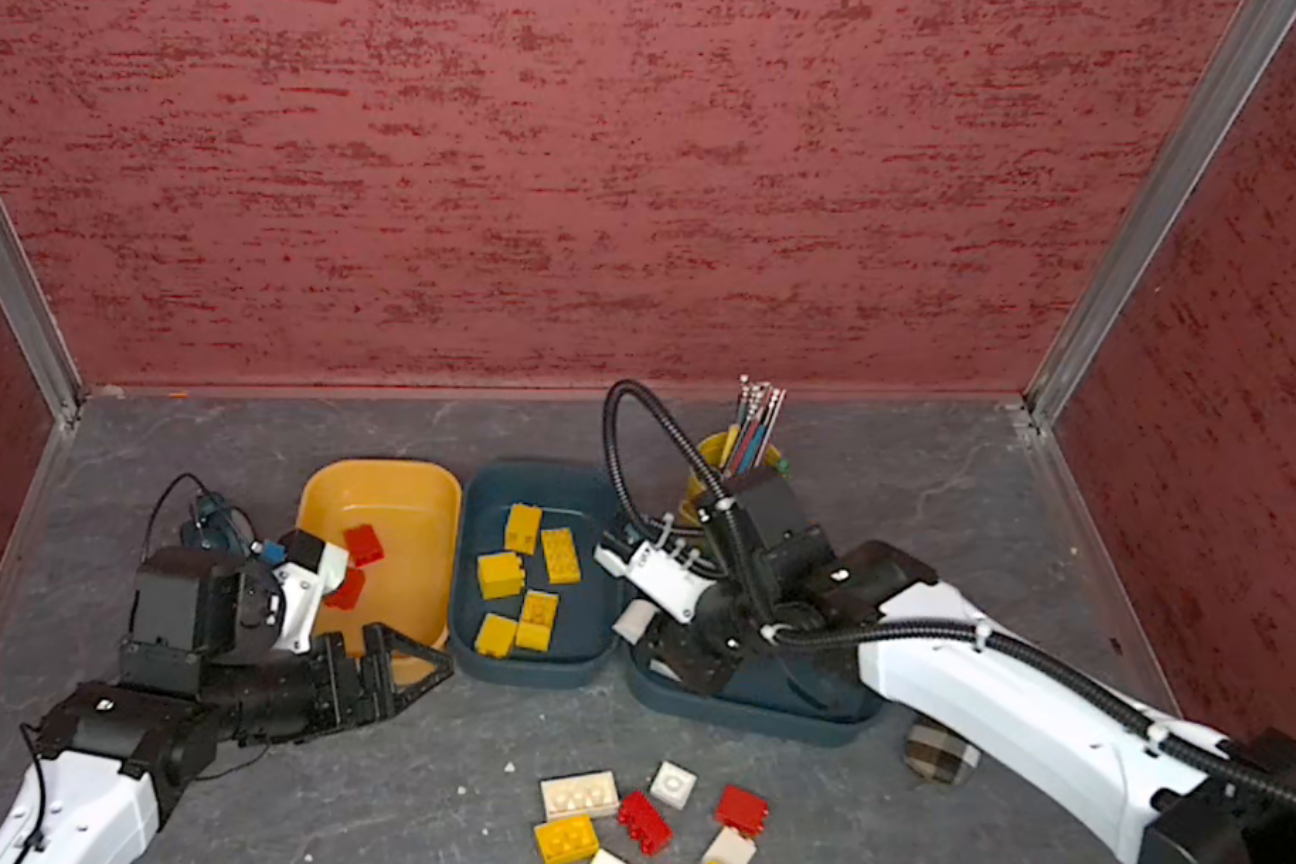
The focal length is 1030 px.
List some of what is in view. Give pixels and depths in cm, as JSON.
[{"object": "white lego", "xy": [731, 847], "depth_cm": 88.2}, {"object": "small white lego", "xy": [670, 782], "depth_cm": 92.5}]
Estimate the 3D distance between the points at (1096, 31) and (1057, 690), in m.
0.720
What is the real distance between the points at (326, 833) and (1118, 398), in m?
0.980
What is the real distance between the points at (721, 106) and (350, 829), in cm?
75.6
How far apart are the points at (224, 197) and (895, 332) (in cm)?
77.6
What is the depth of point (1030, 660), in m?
0.539
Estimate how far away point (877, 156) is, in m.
1.034
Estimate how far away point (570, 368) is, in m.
1.265
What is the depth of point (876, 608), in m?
0.598
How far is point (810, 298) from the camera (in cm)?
116.8
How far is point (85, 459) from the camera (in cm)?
118.5
